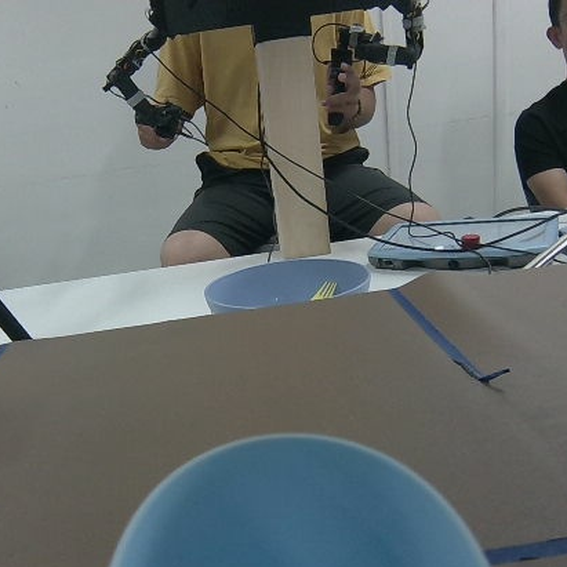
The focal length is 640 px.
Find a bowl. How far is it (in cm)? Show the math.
Pixel: (273, 283)
Edge pixels: (204, 294), (367, 270)
Apparent span = √((367 − 204)² + (294 − 270)²) = 165 px
Physical span ≈ 19.6 cm
Depth = focal length × physical span / apparent span = 640 × 19.6 / 165 = 76.0 cm
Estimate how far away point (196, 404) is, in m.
0.469
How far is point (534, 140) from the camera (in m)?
1.769
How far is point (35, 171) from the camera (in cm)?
239.8
